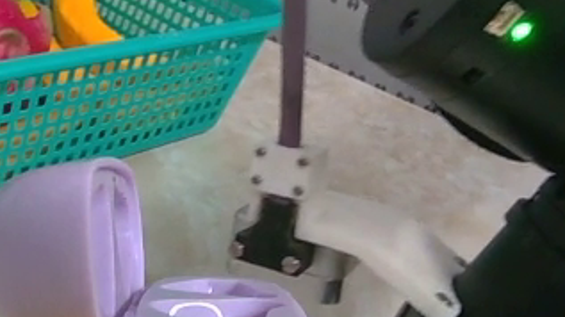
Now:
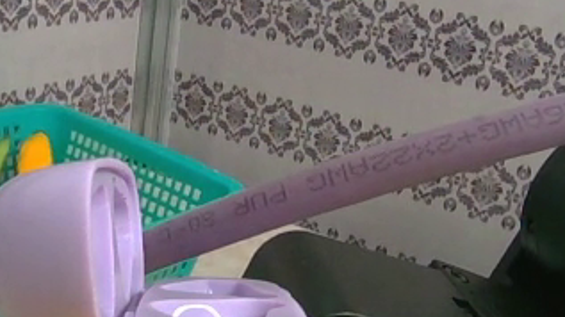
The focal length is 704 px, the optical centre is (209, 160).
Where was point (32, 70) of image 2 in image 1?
out of view
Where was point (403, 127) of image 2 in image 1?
out of view
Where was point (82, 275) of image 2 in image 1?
moved
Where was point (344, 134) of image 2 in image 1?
out of view
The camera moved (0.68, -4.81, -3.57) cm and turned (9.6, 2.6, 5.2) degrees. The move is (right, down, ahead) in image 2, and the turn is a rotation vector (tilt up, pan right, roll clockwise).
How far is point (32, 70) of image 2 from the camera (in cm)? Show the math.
Same point in image 1: out of view, so can't triangulate
Estimated depth ~ 73.4 cm
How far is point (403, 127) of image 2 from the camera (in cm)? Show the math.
Same point in image 1: out of view, so can't triangulate
Estimated depth ~ 74.3 cm
